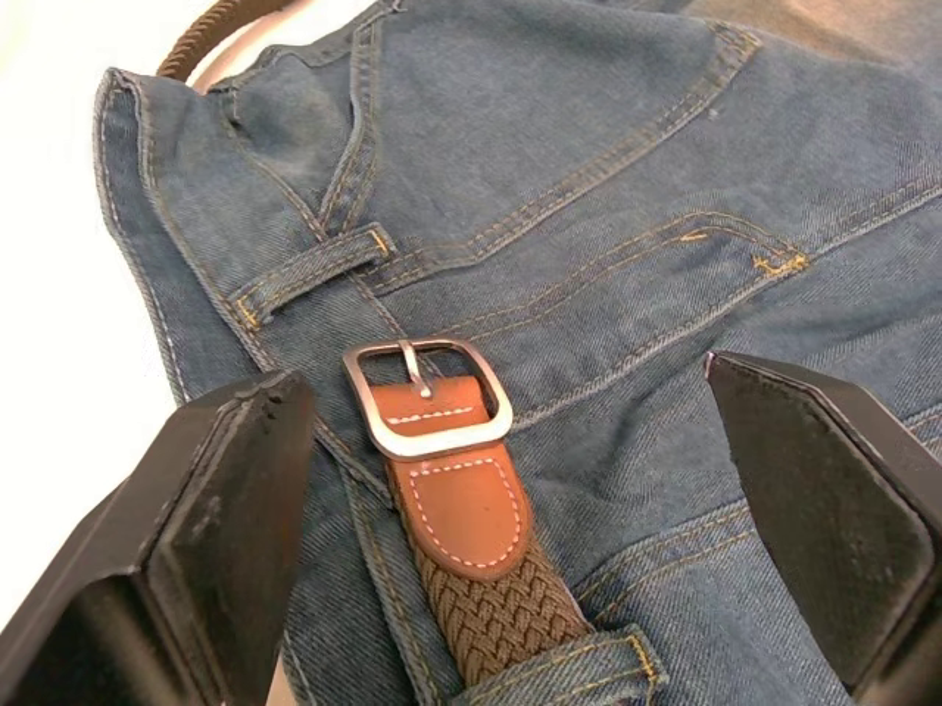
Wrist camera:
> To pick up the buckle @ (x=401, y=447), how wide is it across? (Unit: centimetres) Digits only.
4.0
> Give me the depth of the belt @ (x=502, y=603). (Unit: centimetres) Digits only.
13.7
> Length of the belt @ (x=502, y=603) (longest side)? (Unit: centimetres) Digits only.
9.3
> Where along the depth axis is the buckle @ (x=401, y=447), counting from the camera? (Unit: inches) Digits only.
6.0
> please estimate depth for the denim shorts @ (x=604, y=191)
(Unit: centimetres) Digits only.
22.9
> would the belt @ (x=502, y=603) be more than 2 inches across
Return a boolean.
false
